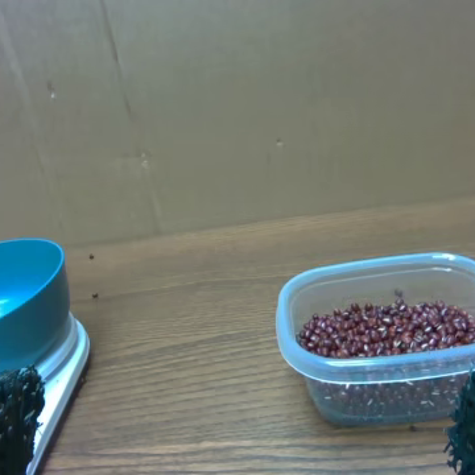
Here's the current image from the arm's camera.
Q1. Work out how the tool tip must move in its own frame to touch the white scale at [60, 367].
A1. left by 16.4 centimetres, down by 17.8 centimetres, forward by 20.6 centimetres

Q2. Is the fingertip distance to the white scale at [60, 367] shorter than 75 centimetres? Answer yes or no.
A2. yes

